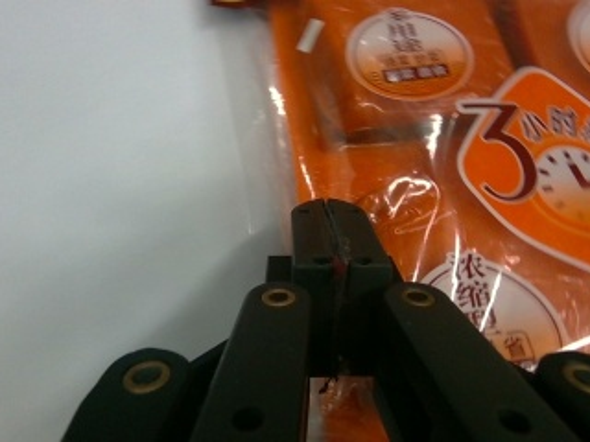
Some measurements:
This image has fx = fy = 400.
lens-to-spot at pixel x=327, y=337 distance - 8.0 cm
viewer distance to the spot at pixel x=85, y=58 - 13.8 cm
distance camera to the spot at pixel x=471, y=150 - 11.5 cm
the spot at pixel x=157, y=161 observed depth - 12.5 cm
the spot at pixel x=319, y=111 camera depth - 11.8 cm
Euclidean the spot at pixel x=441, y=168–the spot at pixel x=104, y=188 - 9.9 cm
